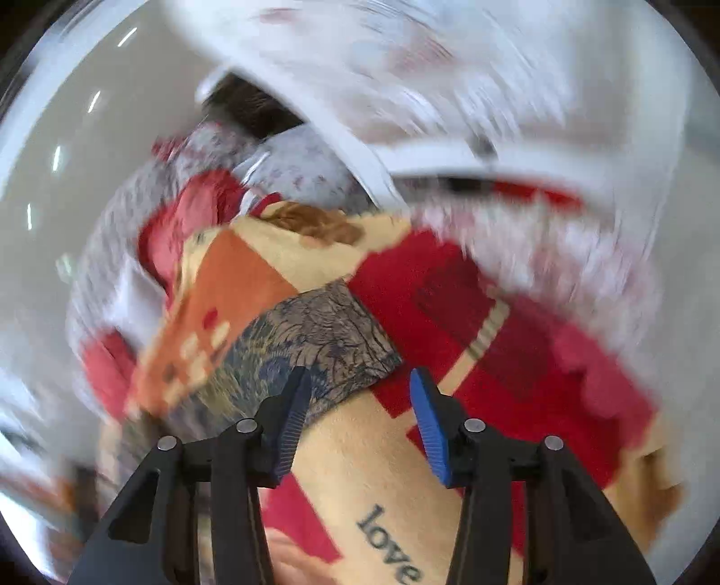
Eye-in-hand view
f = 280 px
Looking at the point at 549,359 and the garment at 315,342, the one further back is the garment at 315,342.
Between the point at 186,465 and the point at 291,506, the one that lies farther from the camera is the point at 291,506.
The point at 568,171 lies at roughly 0.167 meters from the camera.
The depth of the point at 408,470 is 0.135 meters.
